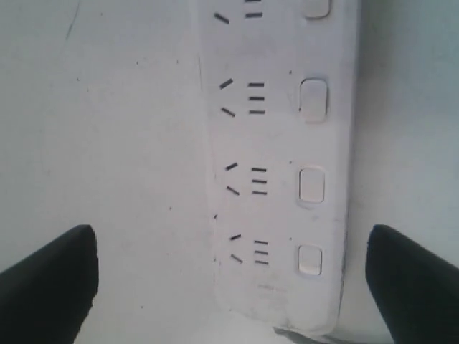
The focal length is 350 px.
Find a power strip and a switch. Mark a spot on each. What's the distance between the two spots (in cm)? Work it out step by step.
Power strip: pixel (277, 59), depth ~ 14.5 cm
Switch: pixel (310, 254), depth ~ 17.2 cm
Gap in the image plane ~ 9.0 cm
Depth gap = 17.2 - 14.5 = 2.7 cm
Distance = sqrt(gap in the image plane**2 + depth gap**2) = sqrt(9.0**2 + 2.7**2) = 9.4 cm
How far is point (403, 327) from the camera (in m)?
0.099
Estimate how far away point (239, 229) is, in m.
0.183
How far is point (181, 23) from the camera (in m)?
0.194
